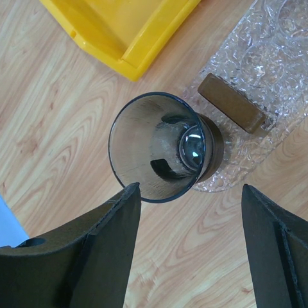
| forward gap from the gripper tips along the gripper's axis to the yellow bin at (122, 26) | 26.2 cm |
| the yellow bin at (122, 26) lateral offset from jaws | 8.8 cm to the left |
